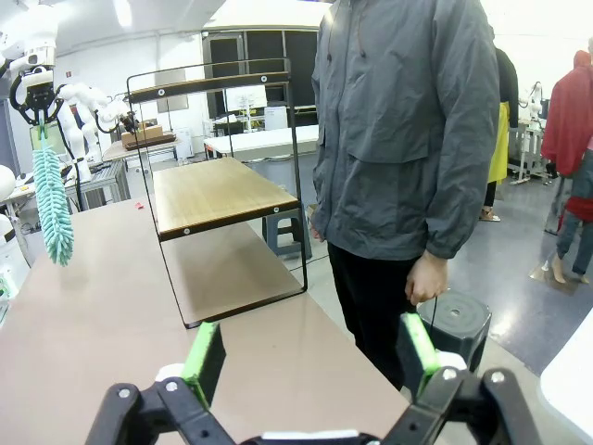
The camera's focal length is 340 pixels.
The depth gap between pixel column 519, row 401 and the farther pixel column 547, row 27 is 11.2 ft.
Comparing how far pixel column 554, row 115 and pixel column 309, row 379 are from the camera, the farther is pixel column 554, row 115.
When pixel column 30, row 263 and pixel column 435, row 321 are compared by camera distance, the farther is pixel column 30, row 263.
